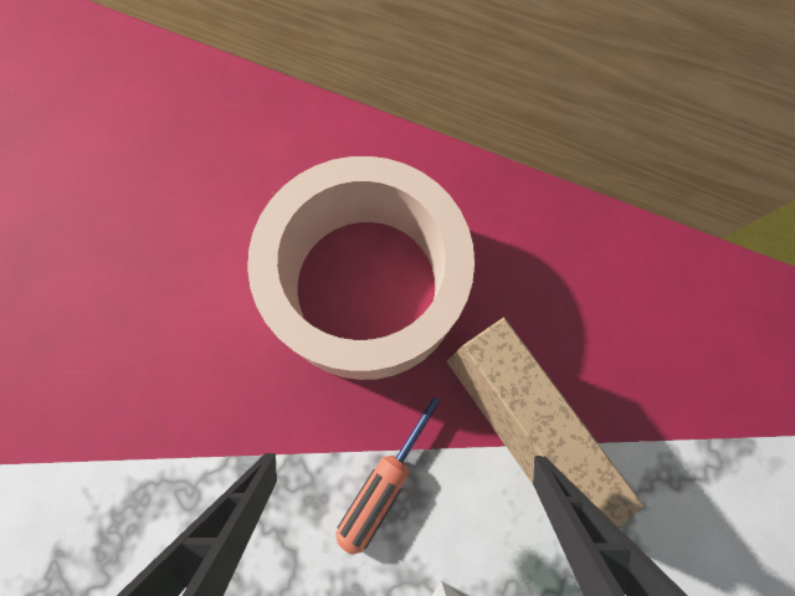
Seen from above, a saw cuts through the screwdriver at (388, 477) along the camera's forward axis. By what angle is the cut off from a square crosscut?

57 degrees.

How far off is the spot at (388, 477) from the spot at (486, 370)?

7.3 cm.

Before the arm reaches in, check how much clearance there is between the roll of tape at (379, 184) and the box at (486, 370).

0.9 cm.

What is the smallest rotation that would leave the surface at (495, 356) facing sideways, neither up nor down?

90 degrees.

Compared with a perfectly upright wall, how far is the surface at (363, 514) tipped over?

81 degrees.

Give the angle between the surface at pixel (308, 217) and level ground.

90 degrees.

